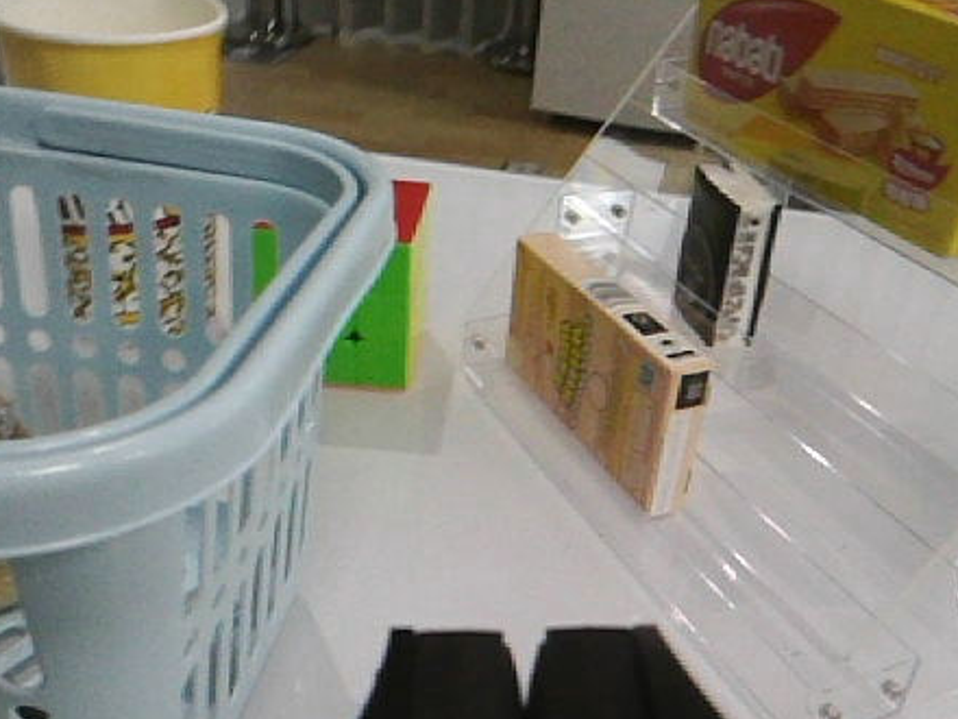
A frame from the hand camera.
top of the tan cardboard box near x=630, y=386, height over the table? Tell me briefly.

It reaches 8.9 centimetres.

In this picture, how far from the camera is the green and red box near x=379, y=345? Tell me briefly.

It's about 59.0 centimetres away.

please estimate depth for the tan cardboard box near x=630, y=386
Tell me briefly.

I'd estimate 50.6 centimetres.

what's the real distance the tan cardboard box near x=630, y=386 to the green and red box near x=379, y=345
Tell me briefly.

15.5 centimetres or so.

